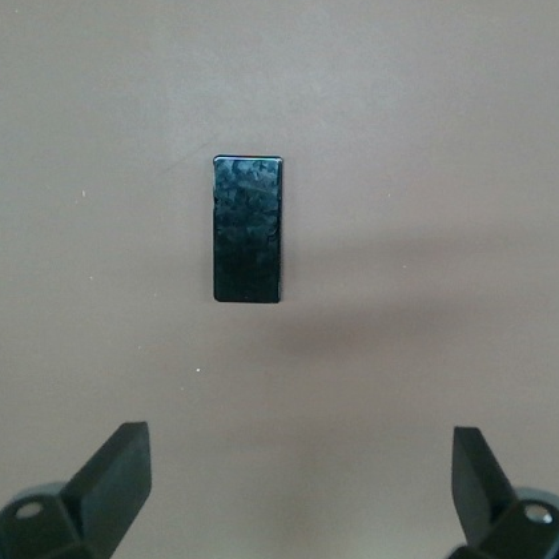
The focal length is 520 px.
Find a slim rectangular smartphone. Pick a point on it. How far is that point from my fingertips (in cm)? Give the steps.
Where the fingertips would meet: at (306, 438), depth: about 16.4 cm
Slim rectangular smartphone: at (246, 188), depth: about 54.1 cm
Forward = object depth - fingertip depth = 54.1 - 16.4 = 37.7 cm
Right of the fingertips: about -8.7 cm
Down from the fingertips: about -12.5 cm
Distance = sqrt(forward^2 + right^2 + down^2) = sqrt(37.7^2 + (-8.7)^2 + (-12.5)^2) = 40.7 cm
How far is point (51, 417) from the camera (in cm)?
58.1
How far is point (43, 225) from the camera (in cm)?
54.5
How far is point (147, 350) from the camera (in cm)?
57.3
